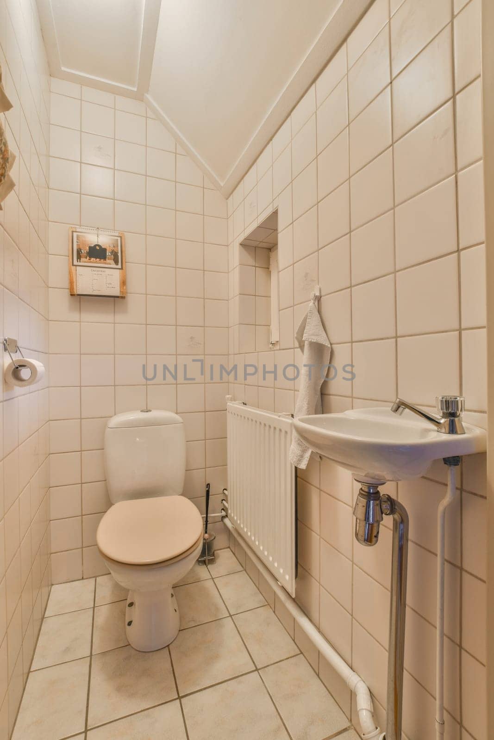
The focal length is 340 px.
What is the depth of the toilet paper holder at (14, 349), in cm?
91.5
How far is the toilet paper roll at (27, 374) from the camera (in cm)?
92.7
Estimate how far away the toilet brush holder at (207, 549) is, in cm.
177.5
